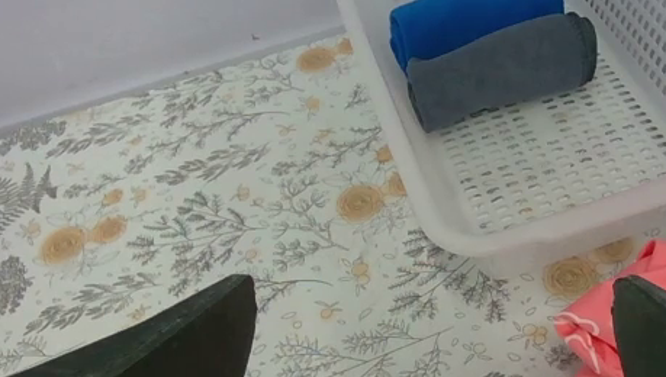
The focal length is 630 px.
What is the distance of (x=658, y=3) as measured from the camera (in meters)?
0.484

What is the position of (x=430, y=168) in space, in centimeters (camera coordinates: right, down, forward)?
(8.2, -1.6, 52.3)

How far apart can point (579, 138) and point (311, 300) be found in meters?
0.255

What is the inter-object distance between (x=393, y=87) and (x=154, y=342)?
0.479 m

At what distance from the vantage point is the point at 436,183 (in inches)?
20.14

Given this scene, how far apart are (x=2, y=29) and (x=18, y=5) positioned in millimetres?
33

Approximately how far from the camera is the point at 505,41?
505 millimetres

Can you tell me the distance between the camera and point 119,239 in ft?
1.871

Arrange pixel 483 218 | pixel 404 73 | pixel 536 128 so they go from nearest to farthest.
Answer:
pixel 483 218
pixel 536 128
pixel 404 73

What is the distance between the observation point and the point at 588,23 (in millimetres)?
500

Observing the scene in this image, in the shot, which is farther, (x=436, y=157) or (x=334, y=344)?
(x=436, y=157)

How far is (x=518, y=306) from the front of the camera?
42.6 centimetres

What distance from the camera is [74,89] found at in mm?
719

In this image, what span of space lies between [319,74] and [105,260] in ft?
0.861

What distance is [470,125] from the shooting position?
1.780 feet

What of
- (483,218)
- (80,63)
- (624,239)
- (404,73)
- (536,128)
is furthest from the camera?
(80,63)

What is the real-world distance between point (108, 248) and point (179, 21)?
252 mm

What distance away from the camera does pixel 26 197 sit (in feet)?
2.091

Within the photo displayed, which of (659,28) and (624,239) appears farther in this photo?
(659,28)

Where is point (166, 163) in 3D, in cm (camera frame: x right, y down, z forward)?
(-15.1, -2.3, 61.8)

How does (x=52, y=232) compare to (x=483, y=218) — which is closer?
(x=483, y=218)

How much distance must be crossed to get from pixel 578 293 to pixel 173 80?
47.6cm

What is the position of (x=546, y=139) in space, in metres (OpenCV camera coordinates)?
(0.180, -0.041, 0.511)
